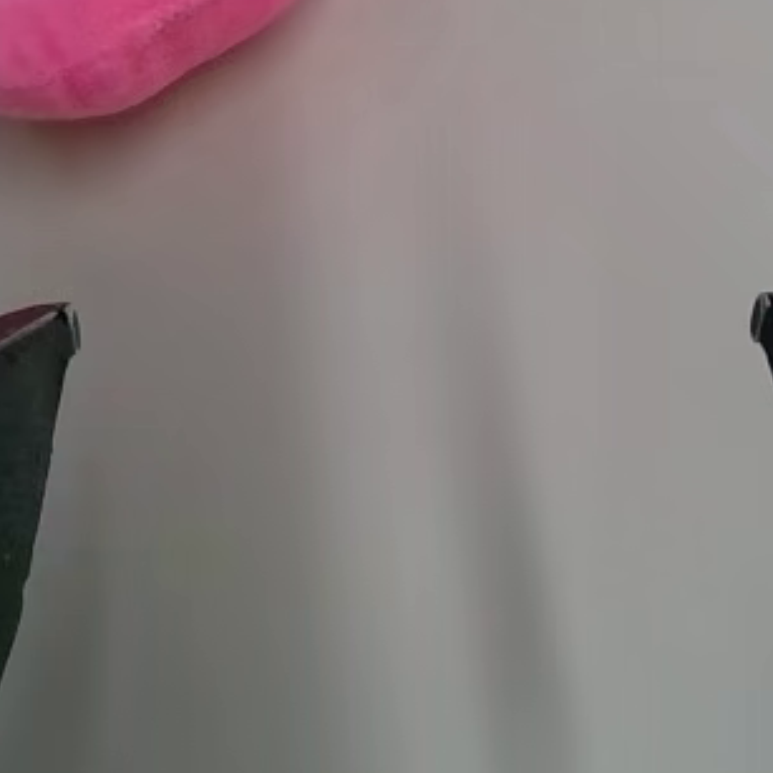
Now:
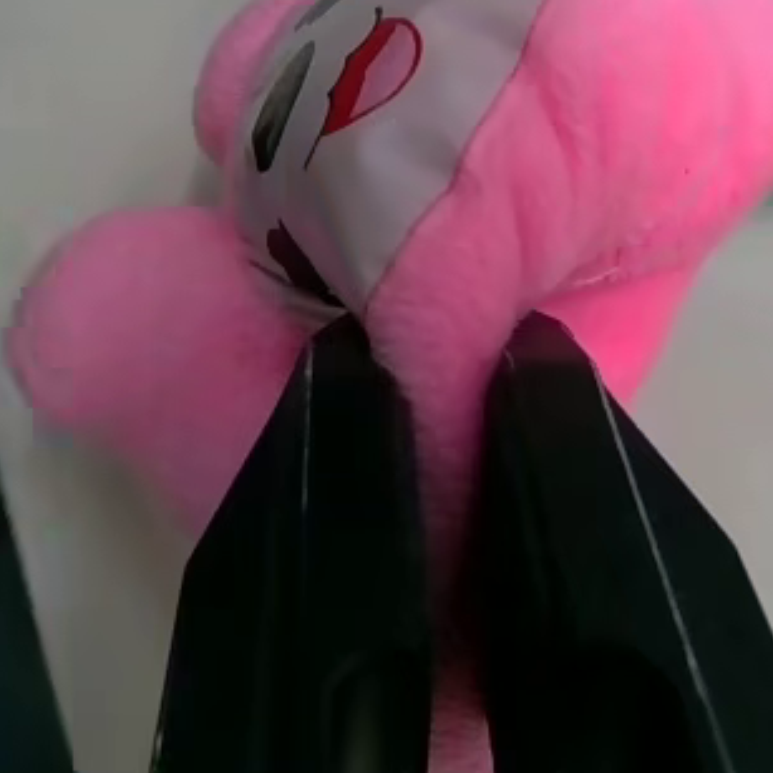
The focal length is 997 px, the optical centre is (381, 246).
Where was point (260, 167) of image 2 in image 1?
on the gripper
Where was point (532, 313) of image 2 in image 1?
on the gripper
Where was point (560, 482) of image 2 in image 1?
on the gripper
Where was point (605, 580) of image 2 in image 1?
on the gripper
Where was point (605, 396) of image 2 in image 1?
on the gripper
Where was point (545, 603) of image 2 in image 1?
on the gripper
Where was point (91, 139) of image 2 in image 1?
out of view
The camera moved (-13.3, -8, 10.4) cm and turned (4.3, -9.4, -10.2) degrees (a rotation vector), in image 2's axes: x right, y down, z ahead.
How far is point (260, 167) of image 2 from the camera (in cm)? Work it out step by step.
In image 1: it moves with the camera, so can't triangulate
Estimated depth ≈ 10.7 cm
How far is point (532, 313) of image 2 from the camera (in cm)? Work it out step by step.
In image 1: it moves with the camera, so can't triangulate
Estimated depth ≈ 8.3 cm
